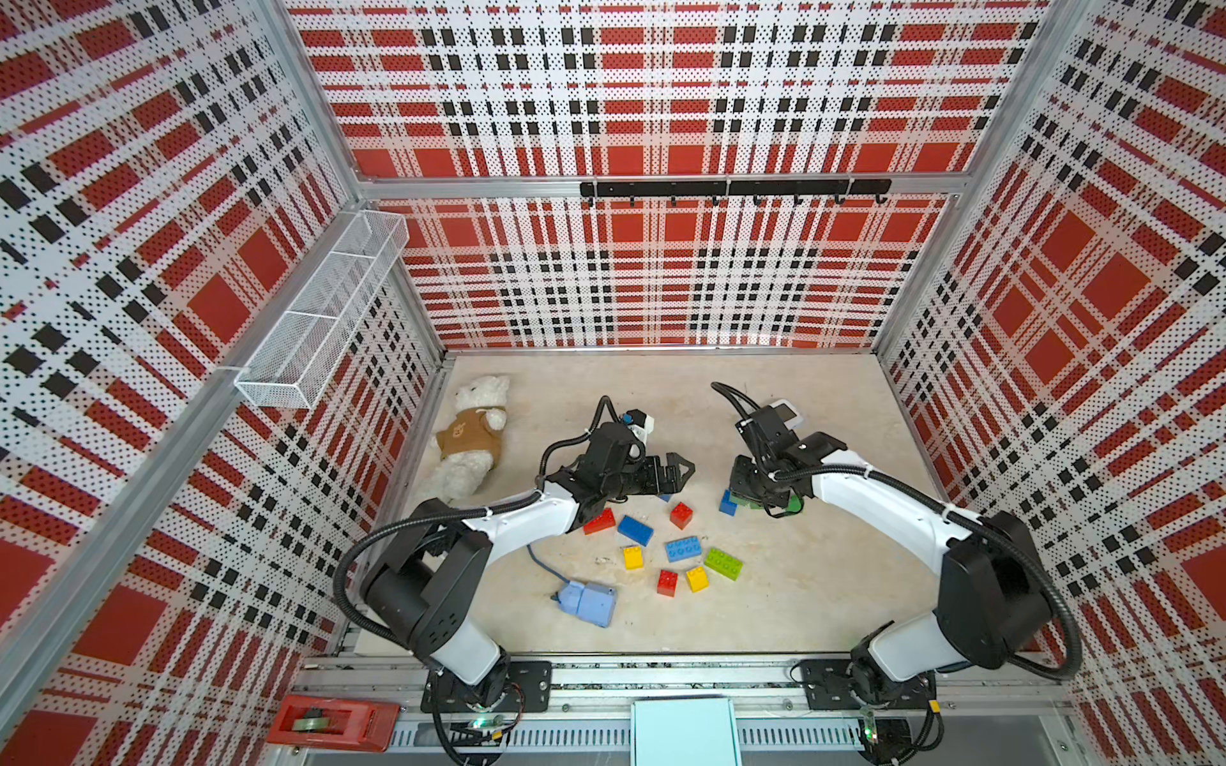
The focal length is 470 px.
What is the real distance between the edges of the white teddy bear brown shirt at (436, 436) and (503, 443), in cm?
16.1
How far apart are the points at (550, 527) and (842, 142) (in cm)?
85.1
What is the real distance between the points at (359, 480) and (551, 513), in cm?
56.8
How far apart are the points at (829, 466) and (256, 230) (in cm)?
87.8
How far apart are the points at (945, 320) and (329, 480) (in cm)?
128.7
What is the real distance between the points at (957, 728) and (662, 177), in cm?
106.1
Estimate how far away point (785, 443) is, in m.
0.684
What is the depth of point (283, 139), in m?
0.749
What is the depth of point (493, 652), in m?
0.636
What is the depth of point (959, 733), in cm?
71.3
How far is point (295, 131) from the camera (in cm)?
77.6
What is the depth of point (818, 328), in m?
1.249
